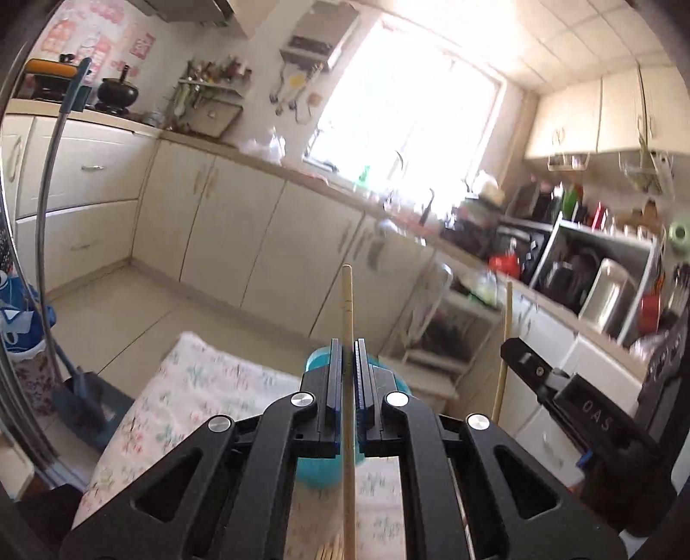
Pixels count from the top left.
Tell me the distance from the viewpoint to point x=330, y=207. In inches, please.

44.2 in

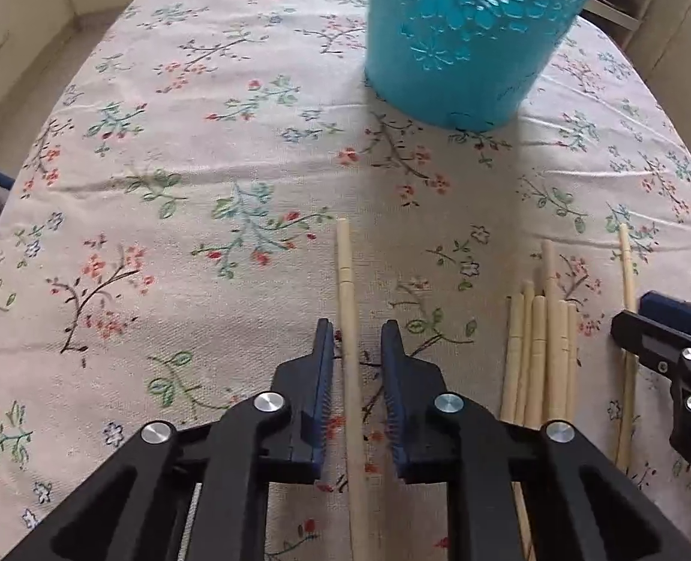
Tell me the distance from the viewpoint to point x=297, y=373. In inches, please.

3.7 in

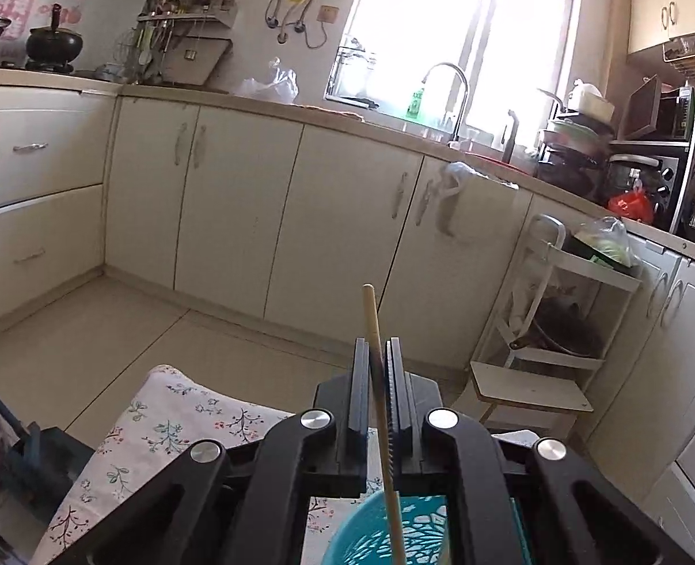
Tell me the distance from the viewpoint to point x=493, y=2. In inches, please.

49.2 in

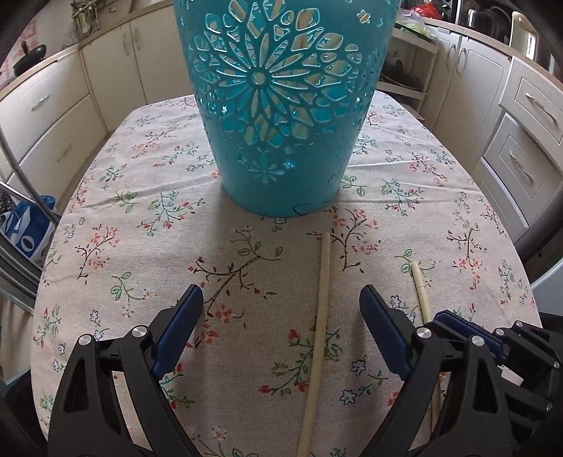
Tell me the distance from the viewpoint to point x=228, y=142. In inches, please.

4.3 in

